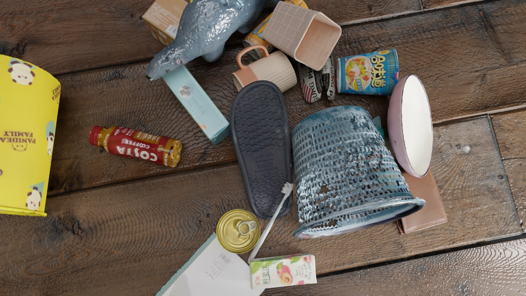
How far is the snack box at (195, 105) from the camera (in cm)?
75.1
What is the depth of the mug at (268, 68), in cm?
74.8
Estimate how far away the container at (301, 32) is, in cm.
71.3
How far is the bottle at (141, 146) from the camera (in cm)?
74.6
